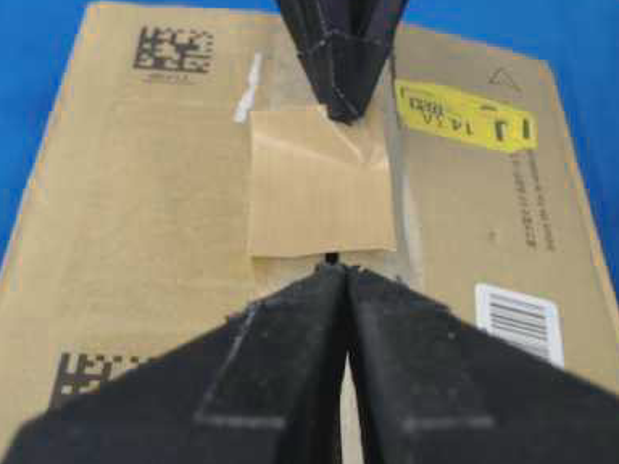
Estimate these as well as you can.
1. What's the distance from my viewpoint to the yellow sticker near (x=463, y=116) (centimetres)? Number only.
42
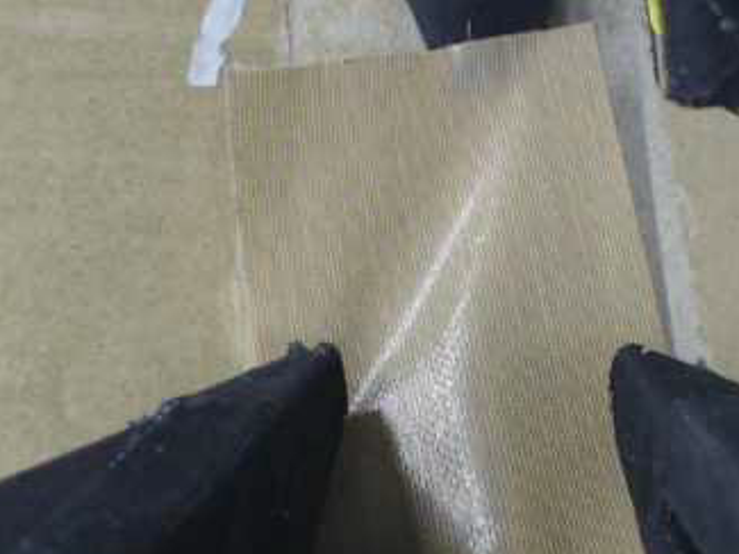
2. What's the distance from my viewpoint to the tape near (x=437, y=312) (centimetres)? Number only.
17
